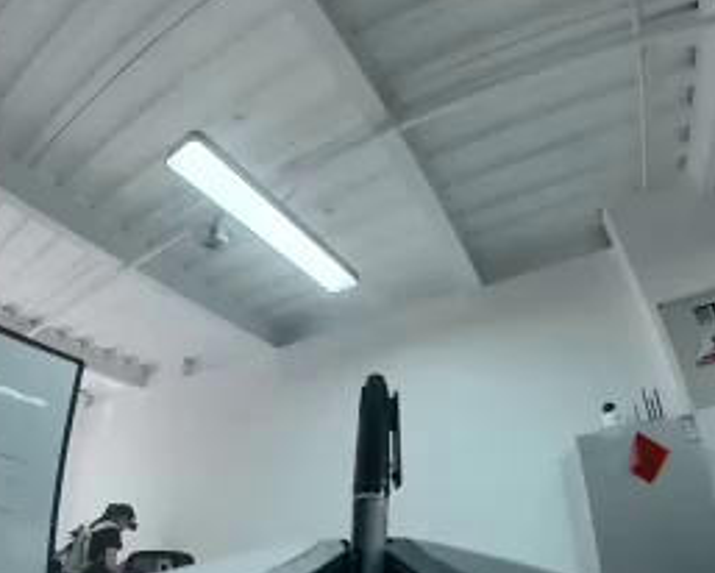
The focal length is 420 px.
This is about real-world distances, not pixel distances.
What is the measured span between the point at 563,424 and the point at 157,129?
246.7 cm

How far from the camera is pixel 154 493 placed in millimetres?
3318

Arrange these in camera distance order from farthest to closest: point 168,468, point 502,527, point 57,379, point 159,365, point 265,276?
point 159,365
point 168,468
point 265,276
point 502,527
point 57,379

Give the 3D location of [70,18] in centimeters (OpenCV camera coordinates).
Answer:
(-109.1, -105.9, 131.9)

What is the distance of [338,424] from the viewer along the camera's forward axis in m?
2.701

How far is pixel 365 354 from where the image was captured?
286.8 cm

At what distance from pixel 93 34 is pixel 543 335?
2608mm

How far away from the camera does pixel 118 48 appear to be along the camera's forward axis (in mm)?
1461

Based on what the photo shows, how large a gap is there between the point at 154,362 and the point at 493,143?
3.690 metres

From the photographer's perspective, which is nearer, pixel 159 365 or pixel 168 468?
pixel 168 468

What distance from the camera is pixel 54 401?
96.9 centimetres

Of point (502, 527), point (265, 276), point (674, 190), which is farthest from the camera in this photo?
point (265, 276)

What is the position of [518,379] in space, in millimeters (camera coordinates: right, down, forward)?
(912, 514, 2226)

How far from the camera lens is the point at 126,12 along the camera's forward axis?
1.345 metres

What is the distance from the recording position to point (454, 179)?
85.51 inches

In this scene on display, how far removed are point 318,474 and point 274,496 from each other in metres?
0.410

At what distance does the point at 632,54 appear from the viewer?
1.523m

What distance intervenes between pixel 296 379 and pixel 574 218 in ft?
7.283

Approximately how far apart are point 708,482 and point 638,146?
5.412 ft

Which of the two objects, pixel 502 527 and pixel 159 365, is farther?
pixel 159 365

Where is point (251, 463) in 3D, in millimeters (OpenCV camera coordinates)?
(-803, 1315, 2920)

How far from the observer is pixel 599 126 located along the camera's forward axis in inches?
72.81

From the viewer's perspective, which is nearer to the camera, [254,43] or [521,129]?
[254,43]
